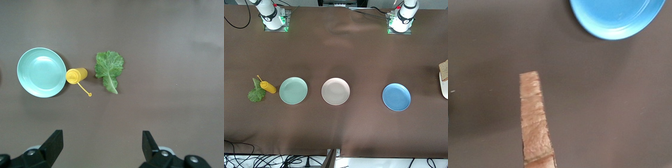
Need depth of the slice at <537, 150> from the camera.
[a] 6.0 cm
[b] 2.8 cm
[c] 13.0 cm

[c] 13.0 cm

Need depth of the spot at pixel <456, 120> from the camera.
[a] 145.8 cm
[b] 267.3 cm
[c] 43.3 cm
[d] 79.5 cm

[c] 43.3 cm

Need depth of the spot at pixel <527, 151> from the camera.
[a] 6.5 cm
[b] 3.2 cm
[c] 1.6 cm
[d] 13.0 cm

[d] 13.0 cm

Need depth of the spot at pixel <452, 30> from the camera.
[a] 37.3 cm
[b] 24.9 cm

[a] 37.3 cm

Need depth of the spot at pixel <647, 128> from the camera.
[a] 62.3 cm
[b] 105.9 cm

[a] 62.3 cm

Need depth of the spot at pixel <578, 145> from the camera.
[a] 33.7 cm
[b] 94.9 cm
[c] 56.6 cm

[c] 56.6 cm

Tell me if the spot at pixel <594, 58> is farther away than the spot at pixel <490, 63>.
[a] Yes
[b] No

[a] Yes

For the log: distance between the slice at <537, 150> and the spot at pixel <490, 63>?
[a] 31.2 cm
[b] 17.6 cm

[a] 31.2 cm

